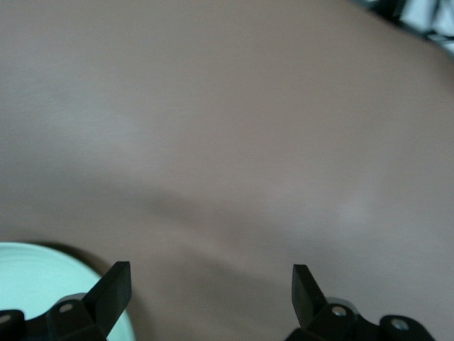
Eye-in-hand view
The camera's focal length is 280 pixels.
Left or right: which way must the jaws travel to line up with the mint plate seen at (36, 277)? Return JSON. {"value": "left"}
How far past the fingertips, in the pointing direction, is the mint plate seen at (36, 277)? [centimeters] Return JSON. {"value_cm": 6.8}
